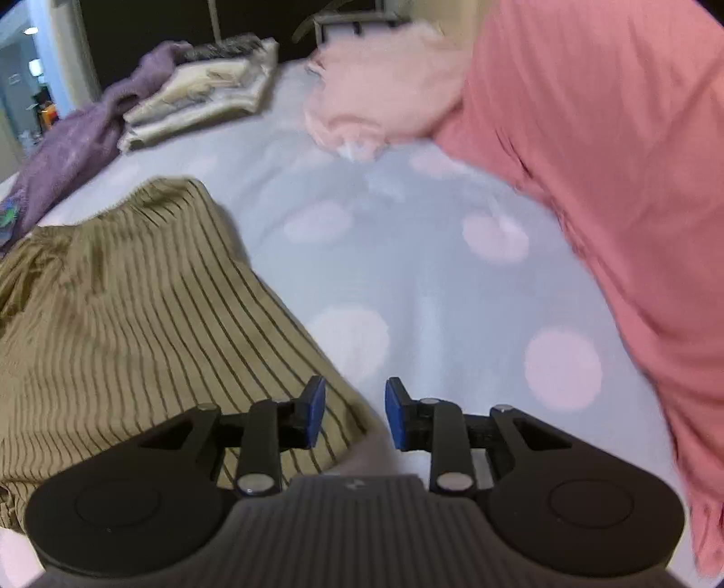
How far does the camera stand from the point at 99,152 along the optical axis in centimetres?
47.9

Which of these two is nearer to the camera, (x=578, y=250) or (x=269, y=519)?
(x=269, y=519)

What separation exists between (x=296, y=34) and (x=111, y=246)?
1783 mm

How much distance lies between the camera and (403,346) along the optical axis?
0.799 ft

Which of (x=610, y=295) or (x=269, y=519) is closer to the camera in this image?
(x=269, y=519)

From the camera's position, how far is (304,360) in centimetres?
22.8

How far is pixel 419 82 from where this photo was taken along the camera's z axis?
453mm

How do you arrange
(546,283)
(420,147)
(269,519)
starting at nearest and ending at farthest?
(269,519)
(546,283)
(420,147)

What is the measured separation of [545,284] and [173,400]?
0.32 meters

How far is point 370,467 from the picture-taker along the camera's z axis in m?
0.19

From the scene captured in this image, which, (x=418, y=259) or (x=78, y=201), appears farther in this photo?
(x=78, y=201)

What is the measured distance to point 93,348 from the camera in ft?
0.76

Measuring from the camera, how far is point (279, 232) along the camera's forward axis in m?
0.34

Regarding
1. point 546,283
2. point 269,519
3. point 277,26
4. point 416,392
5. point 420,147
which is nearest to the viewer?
point 269,519

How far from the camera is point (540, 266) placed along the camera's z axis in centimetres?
28.6

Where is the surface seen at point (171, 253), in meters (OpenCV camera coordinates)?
(-0.183, -0.044, 0.291)

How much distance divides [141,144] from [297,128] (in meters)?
0.36

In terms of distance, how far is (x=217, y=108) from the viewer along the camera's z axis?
527 millimetres

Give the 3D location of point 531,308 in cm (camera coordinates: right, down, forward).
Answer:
(14.3, 0.8, 25.5)

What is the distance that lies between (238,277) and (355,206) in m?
0.15

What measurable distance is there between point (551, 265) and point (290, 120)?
1.674ft

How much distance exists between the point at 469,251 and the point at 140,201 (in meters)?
0.39

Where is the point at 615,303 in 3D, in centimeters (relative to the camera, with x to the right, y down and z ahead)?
(22.8, 0.4, 23.7)
